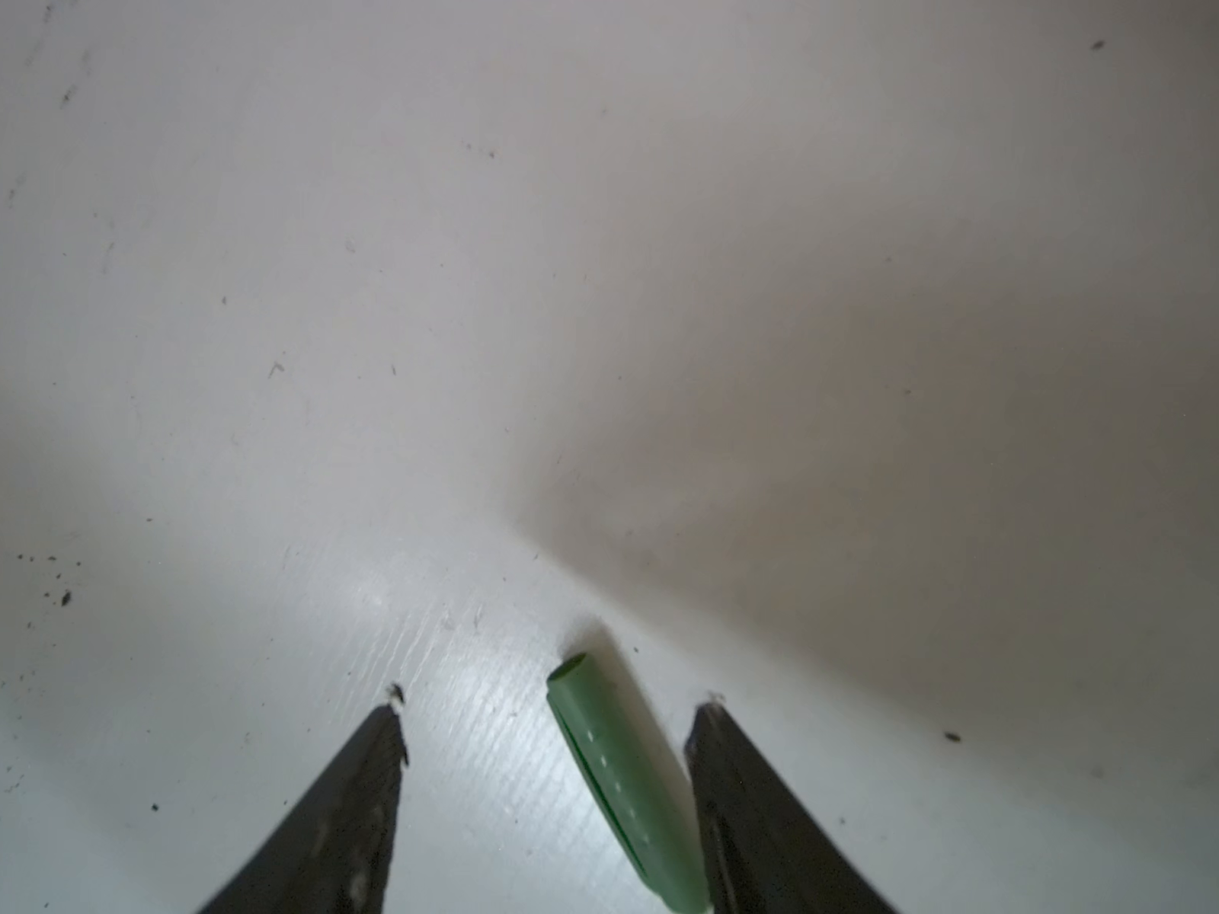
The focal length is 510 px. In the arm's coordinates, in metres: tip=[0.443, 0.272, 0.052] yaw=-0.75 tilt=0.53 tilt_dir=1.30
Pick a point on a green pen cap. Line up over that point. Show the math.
Green pen cap: at (611, 756)
Spot straight below the gripper: (572, 667)
Gap right in the picture: about 0.009 m
Gap up in the picture: about -0.019 m
Picture right, in the arm's axes = (cos(yaw), sin(yaw)) = (cos(-0.75), sin(-0.75)) = (0.732, -0.682)
Picture up, in the arm's axes = (-sin(yaw), cos(yaw)) = (0.682, 0.732)
Move = gap right * picture right + gap up * picture up = 0.009 * (0.732, -0.682) + (-0.019) * (0.682, 0.732) = (-0.006, -0.020) m
Goal = tip + move = (0.443, 0.272) + (-0.006, -0.020) = (0.437, 0.252) m
Distance to move = sqrt((-0.006)^2 + (-0.020)^2) = 0.021 m
Lined up before the move (within 0.02 m)? 0.021 >= 0.02, so no
